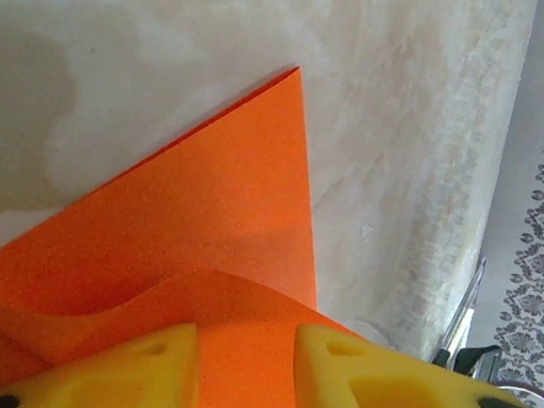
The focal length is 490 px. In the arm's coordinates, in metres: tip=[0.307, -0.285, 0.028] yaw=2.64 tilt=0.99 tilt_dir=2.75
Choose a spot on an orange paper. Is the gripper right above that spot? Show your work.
Orange paper: pixel (198, 235)
Going straight down, the gripper lands at: (202, 327)
Error right in the image ≈ 0.003 m
Error up in the image ≈ 0.020 m
Image right, in the arm's axes = (cos(yaw), sin(yaw)) = (cos(2.64), sin(2.64)) = (-0.877, 0.481)
Image up, in the arm's axes = (-sin(yaw), cos(yaw)) = (-0.481, -0.877)
Move = error right × image right + error up × image up = 0.003 × (-0.877, 0.481) + 0.020 × (-0.481, -0.877) = (-0.012, -0.016) m
Goal = tip + move = (0.307, -0.285) + (-0.012, -0.016) = (0.295, -0.301) m
Distance to move = √((-0.012)² + (-0.016)²) = 0.02000 m
Lined up (within 0.02 m)? 0.02000 ≥ 0.02, so no
